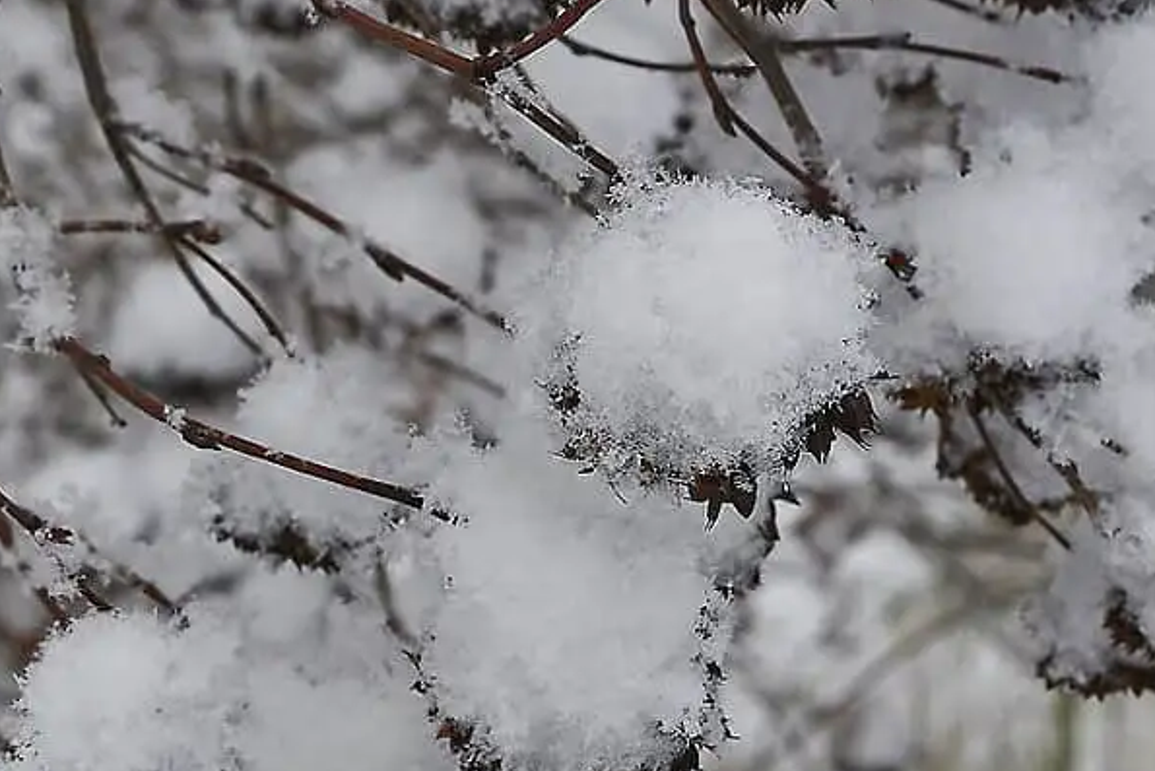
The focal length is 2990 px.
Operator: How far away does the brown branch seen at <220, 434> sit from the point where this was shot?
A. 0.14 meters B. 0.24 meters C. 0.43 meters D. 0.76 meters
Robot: C
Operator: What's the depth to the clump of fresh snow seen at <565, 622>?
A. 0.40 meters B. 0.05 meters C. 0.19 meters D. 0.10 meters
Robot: A
